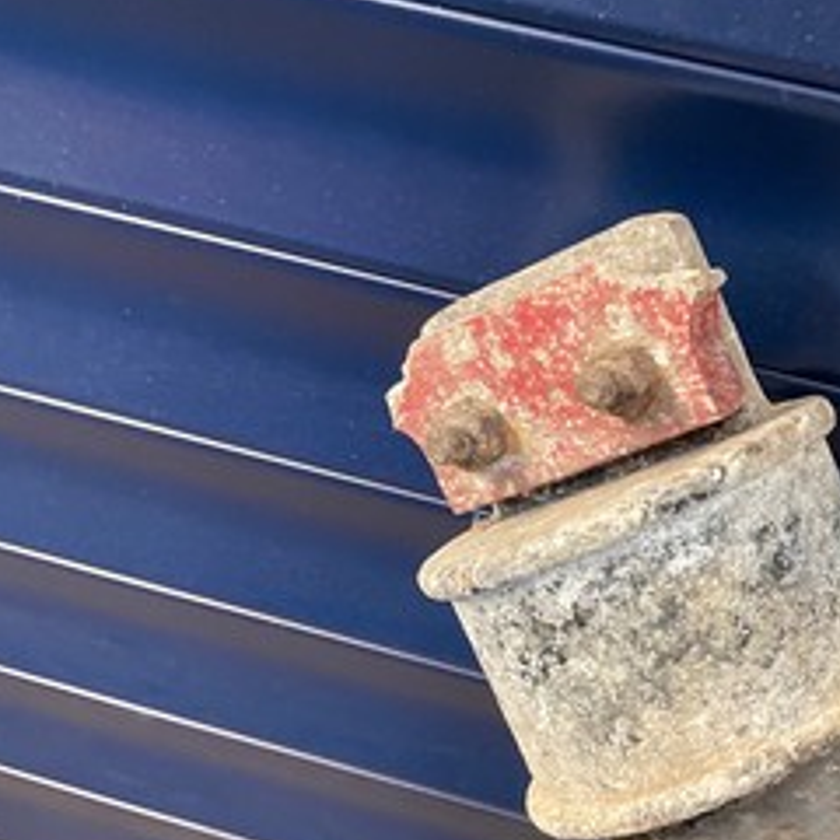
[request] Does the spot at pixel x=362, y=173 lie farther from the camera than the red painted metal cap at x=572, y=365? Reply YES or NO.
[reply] YES
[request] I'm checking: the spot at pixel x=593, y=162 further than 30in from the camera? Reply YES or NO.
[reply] NO
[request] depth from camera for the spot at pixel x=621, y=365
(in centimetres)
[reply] Roughly 53.5cm
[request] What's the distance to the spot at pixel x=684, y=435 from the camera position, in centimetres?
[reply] Roughly 54.8cm
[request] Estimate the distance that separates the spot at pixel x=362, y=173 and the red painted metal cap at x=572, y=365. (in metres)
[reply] Roughly 0.127m
